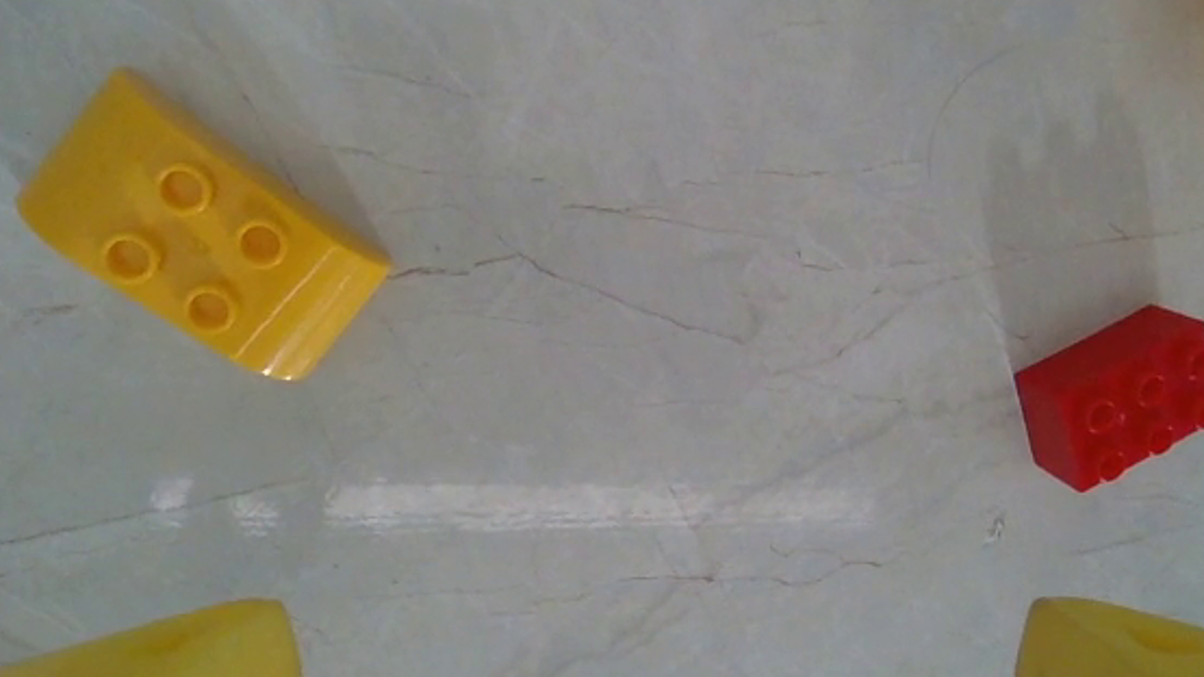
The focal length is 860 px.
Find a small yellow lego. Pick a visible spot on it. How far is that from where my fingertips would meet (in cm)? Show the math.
Where the fingertips would meet: pixel (658, 644), depth ≈ 9.3 cm
Small yellow lego: pixel (146, 198), depth ≈ 15.4 cm
Forward = object depth - fingertip depth = 15.4 - 9.3 = 6.1 cm
Right of the fingertips ≈ -9.3 cm
Down from the fingertips ≈ -5.8 cm
Distance = √(forward² + right² + down²) = √(6.1² + (-9.3)² + (-5.8)²) = 12.5 cm
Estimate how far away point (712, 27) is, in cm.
19.0
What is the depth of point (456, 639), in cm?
21.6
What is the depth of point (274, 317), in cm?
16.6
